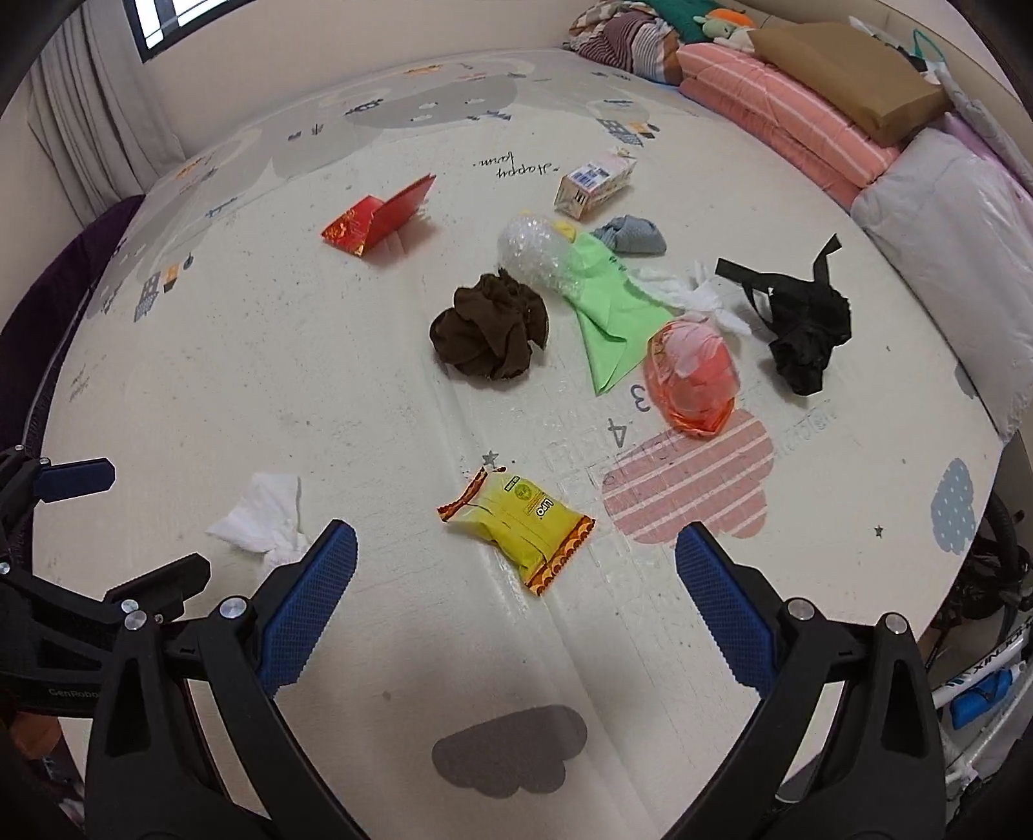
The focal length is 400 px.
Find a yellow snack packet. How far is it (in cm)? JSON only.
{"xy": [500, 506], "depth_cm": 24.1}
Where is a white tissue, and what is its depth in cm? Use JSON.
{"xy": [263, 520], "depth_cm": 25.5}
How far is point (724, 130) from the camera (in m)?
0.584
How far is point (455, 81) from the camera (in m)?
0.724
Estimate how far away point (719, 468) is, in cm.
27.9
